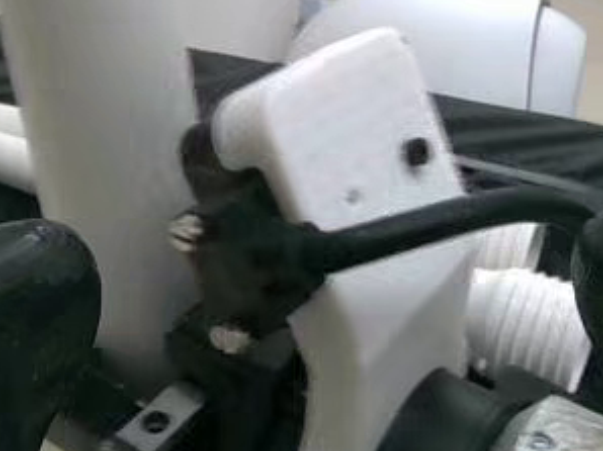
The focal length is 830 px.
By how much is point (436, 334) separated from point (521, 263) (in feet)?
0.519

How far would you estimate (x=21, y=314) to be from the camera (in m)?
0.078

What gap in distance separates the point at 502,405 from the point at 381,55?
0.077 meters

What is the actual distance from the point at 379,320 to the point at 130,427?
0.069 metres

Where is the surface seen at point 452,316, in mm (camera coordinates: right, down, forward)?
(32, 20, 180)

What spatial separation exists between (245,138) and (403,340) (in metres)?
0.052

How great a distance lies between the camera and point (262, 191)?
15.2 centimetres

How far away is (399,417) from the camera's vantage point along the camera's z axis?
171 millimetres

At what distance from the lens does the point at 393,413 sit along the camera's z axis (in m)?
0.171

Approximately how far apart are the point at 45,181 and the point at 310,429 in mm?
100

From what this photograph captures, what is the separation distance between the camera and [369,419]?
0.166 meters

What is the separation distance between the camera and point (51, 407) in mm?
87

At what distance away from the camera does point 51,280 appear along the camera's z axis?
8.5 cm

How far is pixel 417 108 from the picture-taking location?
0.550 feet

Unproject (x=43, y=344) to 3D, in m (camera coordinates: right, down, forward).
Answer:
(-0.026, 0.012, 0.083)

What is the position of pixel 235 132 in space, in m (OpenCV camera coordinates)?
(-0.012, -0.017, 0.151)

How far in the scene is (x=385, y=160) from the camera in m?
0.161
